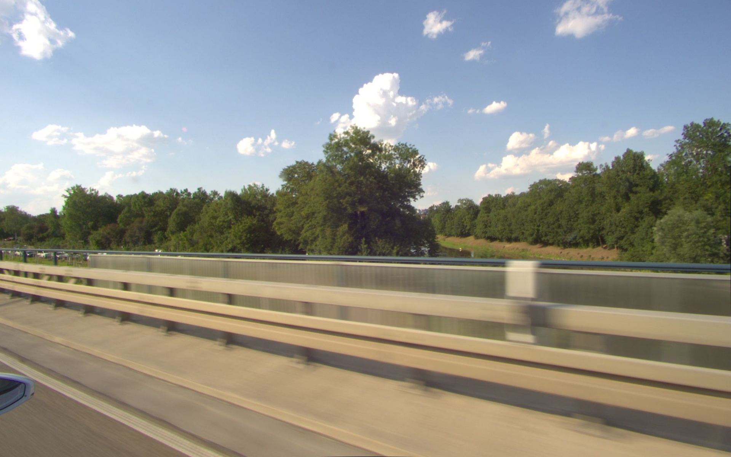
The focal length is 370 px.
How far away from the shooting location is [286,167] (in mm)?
60561

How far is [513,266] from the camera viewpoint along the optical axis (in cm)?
379

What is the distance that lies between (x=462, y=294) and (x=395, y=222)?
155 ft

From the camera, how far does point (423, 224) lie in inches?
2603

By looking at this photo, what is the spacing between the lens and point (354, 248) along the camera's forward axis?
147ft

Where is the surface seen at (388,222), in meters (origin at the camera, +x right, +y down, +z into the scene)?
(3.23, -1.72, 52.53)

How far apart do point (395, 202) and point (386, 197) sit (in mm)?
3192

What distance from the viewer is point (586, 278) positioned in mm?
3430

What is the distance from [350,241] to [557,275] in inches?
1625

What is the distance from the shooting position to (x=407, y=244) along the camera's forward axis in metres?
52.9

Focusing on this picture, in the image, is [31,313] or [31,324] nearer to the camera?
[31,324]

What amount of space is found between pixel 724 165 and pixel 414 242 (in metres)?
62.5

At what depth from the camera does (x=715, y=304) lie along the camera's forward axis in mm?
2954

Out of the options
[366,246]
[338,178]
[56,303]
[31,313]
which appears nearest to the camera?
[31,313]

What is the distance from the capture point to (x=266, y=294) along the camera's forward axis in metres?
4.29

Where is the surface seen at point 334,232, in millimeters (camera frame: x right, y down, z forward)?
(-3960, -397, 46222)

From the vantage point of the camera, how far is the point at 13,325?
659 centimetres

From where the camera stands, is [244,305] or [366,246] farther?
[366,246]

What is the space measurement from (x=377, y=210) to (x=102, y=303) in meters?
43.5

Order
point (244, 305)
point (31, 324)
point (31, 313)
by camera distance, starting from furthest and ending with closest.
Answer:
point (31, 313), point (31, 324), point (244, 305)

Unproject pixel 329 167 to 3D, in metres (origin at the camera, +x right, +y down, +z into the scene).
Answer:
(-4.61, -8.21, 46.90)

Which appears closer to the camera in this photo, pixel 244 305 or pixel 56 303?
pixel 244 305

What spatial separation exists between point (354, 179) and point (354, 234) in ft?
22.5
